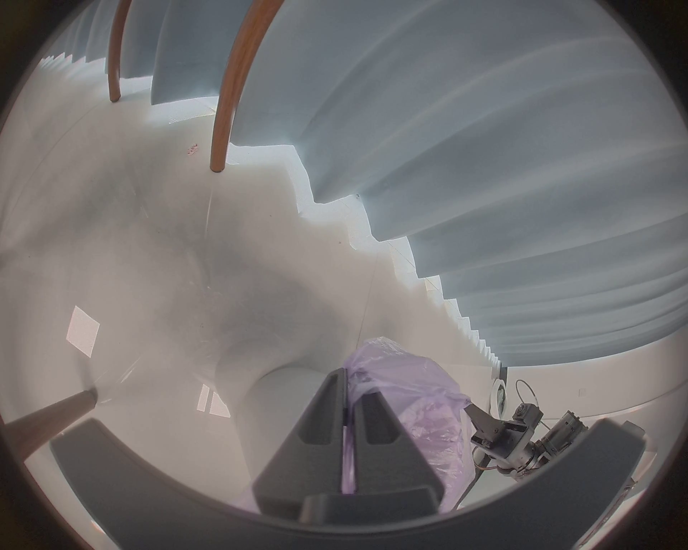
Tell me how much more distant point 306,177 is than point 249,234. Round it.
0.10 m
I'd like the distance from the camera to point 465,354. Round it.
0.82 m
From where the camera stands, is point 354,166 or point 184,348 closer?
point 184,348
In this photo, does point 240,401 lie less than 0.14 m from the point the shot was taken from? Return a boolean.
false
What distance separates point 466,378 from the camera? Round it.
0.80 m
Judging from the image, how far is point 184,348 from point 306,177? Round it.
0.41 m
Estimate the true distance between point 240,401 and point 249,234. Round it.
0.28 m
